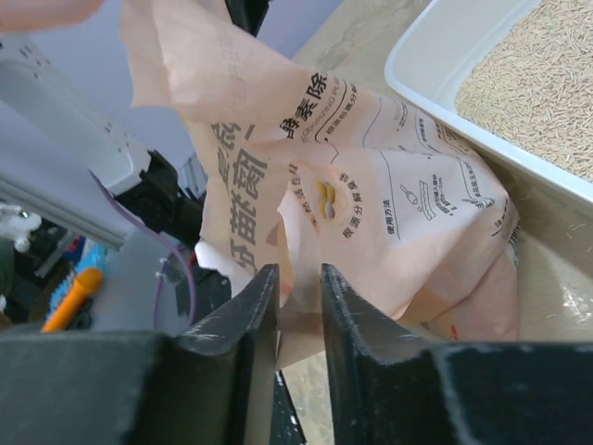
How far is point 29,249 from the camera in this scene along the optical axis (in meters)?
1.401

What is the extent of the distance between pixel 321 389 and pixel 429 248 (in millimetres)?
189

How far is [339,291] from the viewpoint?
0.110 metres

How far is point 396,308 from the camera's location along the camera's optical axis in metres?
0.177

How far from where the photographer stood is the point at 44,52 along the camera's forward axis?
24.18 inches

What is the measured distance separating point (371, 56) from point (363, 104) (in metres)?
0.391

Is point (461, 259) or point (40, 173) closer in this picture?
point (461, 259)

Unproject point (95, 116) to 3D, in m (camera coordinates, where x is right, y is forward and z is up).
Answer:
(-0.248, 0.429, 0.133)

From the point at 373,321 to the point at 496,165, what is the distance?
0.890 feet

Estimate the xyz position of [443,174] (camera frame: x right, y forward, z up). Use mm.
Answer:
(79, 206, 30)

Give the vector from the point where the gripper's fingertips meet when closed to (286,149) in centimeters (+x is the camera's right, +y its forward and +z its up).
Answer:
(-0.7, 2.7, 5.6)

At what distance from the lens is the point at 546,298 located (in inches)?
9.26

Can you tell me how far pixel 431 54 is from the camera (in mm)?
359

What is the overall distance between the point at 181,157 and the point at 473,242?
28.65 inches

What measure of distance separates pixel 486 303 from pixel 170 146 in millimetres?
727

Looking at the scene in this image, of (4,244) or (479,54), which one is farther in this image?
(4,244)

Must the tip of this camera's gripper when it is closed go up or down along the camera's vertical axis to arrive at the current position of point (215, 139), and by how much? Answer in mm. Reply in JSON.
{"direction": "up", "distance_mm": 59}

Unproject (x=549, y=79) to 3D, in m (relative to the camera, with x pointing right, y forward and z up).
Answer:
(0.207, 0.302, 0.125)

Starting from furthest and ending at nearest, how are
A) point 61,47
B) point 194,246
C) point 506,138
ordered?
point 61,47 → point 194,246 → point 506,138

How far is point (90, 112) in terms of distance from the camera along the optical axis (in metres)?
0.424

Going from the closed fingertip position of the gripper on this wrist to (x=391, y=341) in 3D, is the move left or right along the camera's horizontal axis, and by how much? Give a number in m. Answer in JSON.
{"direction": "right", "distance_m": 0.019}

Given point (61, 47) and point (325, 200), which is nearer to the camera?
point (325, 200)

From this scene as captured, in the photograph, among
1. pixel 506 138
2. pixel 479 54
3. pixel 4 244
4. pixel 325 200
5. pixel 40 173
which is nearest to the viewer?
pixel 325 200

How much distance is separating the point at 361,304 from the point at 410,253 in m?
0.092

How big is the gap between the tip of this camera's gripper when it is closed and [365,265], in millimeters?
41

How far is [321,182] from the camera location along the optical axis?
6.99 inches

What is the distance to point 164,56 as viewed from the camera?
146mm
